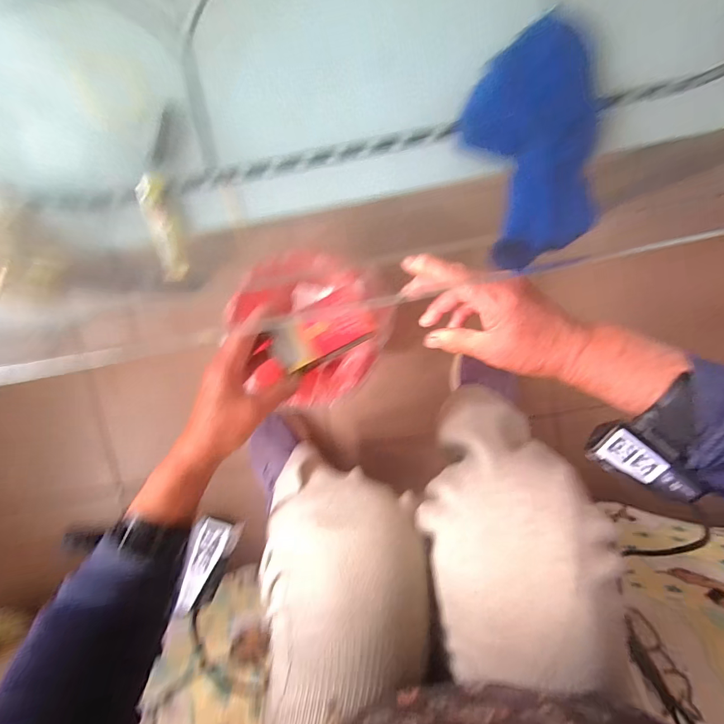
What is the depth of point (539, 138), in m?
0.30
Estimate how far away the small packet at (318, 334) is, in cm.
37.2
